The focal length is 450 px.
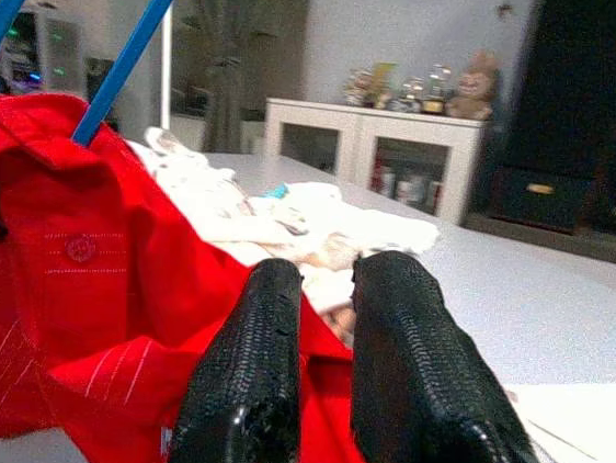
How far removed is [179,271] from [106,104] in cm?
8.5

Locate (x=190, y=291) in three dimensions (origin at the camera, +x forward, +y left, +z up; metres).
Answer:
(0.200, 0.054, -0.027)

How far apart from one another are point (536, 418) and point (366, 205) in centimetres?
62.7

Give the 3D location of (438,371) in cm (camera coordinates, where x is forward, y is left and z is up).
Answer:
(6.1, -1.8, -1.9)

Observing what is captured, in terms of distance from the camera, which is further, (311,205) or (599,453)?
(311,205)

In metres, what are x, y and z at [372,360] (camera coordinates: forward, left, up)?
(0.077, -0.011, -0.022)

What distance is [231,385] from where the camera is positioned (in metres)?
0.06

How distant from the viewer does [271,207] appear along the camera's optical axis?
2.308 ft

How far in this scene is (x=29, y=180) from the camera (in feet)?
0.52

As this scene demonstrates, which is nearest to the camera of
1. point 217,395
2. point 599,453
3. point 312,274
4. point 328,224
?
point 217,395

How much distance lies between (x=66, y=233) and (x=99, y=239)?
0.01 m

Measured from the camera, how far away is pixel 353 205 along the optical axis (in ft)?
2.96

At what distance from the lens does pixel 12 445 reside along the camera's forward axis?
0.24 meters

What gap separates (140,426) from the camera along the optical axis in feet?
0.60

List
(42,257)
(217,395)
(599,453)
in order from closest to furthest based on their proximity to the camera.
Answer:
(217,395), (42,257), (599,453)

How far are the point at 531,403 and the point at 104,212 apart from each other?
0.33 m

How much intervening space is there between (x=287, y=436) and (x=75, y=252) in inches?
5.67

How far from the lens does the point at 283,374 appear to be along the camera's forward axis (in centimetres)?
6.3

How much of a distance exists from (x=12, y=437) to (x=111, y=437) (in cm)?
11.1

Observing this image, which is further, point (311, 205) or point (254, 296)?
point (311, 205)

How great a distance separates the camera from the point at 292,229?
67.3 cm

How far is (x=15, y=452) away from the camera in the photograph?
23.9cm
